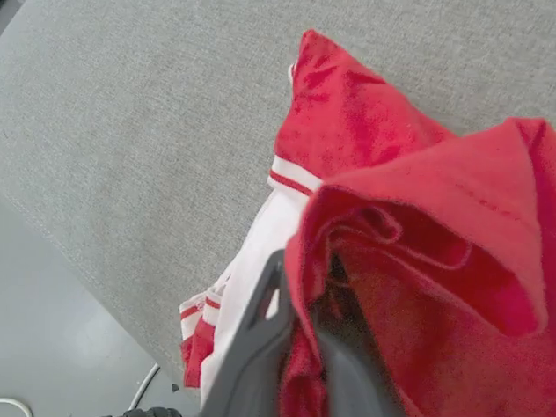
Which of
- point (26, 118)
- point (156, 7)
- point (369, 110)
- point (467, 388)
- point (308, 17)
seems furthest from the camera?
point (26, 118)

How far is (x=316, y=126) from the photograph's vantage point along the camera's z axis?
0.163 metres

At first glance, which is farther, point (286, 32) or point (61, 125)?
point (61, 125)

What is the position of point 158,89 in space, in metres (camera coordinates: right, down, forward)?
(-0.077, -0.077, 0.285)

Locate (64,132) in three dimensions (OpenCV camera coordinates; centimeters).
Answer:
(-16.0, -5.7, 33.5)

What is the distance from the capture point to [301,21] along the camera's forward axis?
0.797 feet

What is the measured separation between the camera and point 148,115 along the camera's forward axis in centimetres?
28.4

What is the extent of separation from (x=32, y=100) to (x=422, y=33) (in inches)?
12.89

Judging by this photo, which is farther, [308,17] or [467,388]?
[308,17]

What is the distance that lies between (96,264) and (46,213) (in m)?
0.076

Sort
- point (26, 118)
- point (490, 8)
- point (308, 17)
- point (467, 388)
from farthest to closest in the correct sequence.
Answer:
point (26, 118) > point (308, 17) > point (490, 8) > point (467, 388)

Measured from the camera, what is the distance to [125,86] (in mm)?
305

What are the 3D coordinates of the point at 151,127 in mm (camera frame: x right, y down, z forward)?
(-80, -52, 280)

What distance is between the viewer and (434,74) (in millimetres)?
195

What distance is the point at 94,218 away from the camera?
0.297m

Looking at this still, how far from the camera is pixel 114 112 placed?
1.000 ft

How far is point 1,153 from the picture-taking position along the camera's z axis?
0.395 metres

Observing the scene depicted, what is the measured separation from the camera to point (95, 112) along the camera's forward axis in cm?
31.7

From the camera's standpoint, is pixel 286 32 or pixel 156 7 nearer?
pixel 286 32

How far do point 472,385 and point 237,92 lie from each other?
18.8 cm

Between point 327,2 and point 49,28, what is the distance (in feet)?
0.934

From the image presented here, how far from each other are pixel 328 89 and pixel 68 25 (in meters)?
0.317

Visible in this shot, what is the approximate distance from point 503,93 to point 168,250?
0.191 metres
